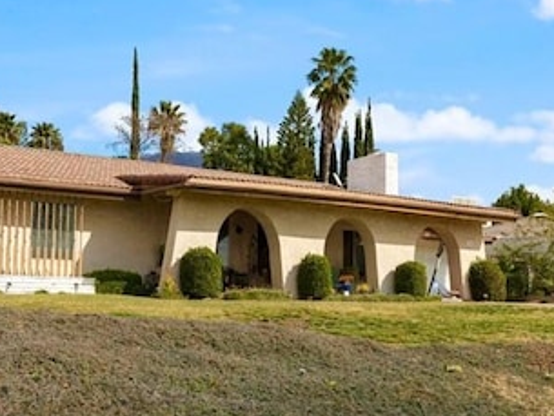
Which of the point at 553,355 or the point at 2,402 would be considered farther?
the point at 553,355

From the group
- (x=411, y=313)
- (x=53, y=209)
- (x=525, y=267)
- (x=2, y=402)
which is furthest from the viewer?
(x=525, y=267)

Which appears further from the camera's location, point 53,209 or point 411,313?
point 53,209

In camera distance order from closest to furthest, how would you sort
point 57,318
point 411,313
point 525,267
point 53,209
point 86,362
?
point 86,362, point 57,318, point 411,313, point 53,209, point 525,267

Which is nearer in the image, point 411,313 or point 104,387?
point 104,387

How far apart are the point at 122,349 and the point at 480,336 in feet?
21.8

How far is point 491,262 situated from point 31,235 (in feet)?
52.6

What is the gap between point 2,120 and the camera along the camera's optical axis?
139 feet

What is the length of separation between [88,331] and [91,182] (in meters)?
10.6

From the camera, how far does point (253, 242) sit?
921 inches

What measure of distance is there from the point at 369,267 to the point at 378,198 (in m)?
2.38

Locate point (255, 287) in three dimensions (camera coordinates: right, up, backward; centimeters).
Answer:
(-68, -239, -2024)

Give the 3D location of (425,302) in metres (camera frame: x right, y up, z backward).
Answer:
(4.10, -2.70, -19.87)

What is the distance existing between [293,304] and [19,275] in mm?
7482

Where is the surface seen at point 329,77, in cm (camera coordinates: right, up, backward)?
(292, 765, -4167)

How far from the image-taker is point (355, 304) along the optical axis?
55.2 ft

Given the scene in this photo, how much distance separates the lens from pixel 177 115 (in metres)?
51.1

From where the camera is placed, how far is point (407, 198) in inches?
886

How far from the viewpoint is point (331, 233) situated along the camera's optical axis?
1022 inches

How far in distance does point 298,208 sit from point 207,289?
177 inches

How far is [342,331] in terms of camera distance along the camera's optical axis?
11332 mm

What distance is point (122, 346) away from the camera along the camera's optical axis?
7.73 metres

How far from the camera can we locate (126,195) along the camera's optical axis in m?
18.5
